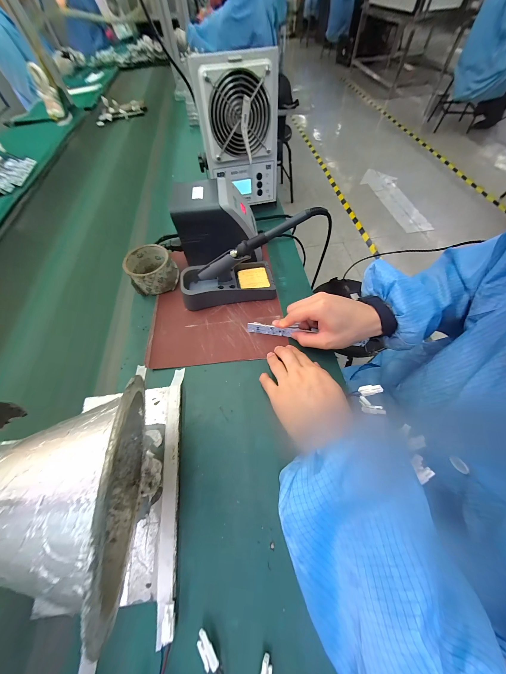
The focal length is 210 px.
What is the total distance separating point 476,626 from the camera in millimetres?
143

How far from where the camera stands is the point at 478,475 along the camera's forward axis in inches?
9.01

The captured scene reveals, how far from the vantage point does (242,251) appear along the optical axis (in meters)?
0.341

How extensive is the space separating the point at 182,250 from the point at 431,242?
6.376 ft

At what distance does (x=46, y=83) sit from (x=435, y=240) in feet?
8.056

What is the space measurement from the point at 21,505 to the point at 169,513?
16.6 cm

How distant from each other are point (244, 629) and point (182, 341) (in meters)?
0.336

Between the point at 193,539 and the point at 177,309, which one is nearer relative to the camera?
the point at 193,539

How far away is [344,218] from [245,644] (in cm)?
209.2

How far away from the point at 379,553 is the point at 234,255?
14.60 inches

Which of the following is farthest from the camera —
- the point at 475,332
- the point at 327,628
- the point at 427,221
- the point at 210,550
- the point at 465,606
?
the point at 427,221

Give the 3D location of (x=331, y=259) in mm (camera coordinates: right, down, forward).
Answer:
(557, -546, 1510)

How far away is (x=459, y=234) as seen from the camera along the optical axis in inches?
62.44

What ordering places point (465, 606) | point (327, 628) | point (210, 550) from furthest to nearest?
1. point (210, 550)
2. point (327, 628)
3. point (465, 606)

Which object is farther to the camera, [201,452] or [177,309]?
[177,309]

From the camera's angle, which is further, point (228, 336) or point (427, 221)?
point (427, 221)

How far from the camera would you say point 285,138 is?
1.550 meters

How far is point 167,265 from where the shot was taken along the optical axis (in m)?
0.396

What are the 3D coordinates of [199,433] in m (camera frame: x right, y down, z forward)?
(-0.073, 0.131, 0.290)

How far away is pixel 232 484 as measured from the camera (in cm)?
26.3

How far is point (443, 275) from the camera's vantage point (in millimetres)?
335

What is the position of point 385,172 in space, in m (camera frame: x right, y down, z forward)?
(1.308, -1.623, 2.111)

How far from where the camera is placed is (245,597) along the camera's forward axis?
21.7cm
